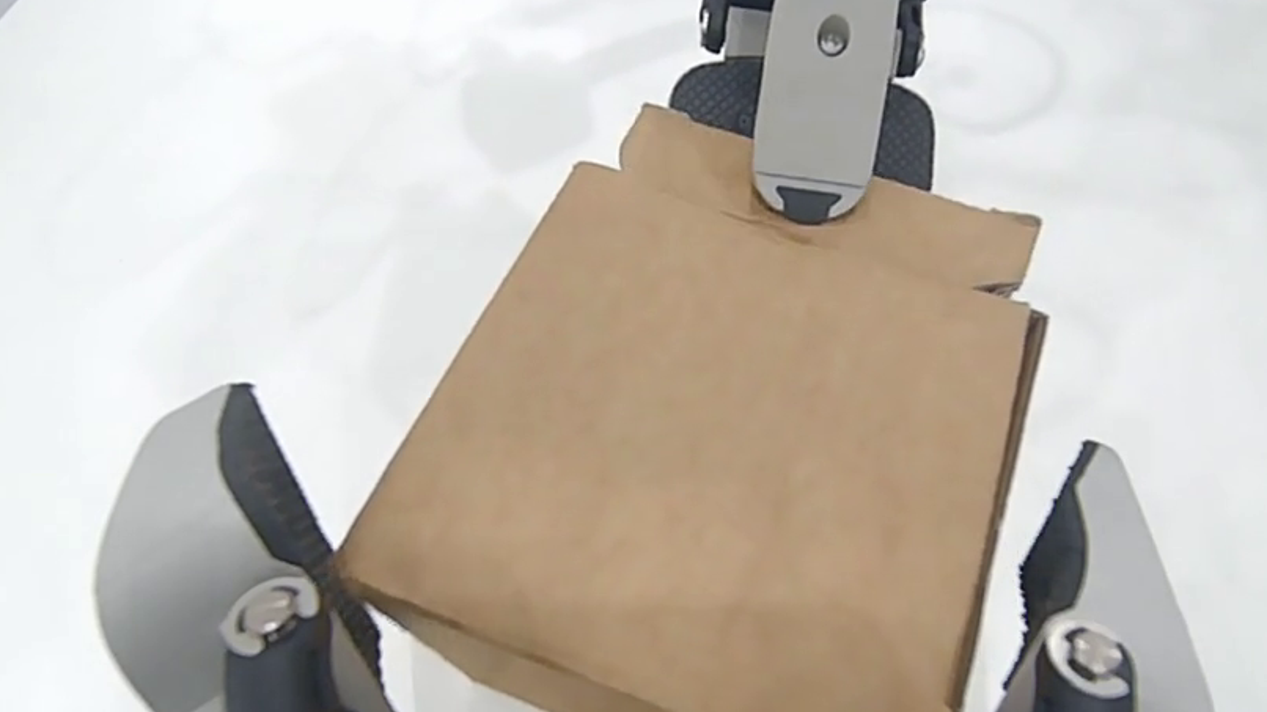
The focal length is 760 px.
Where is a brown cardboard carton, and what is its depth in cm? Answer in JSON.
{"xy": [697, 492], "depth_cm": 10.4}
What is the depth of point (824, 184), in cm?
12.3
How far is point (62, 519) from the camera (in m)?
0.18
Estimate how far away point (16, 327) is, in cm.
20.6
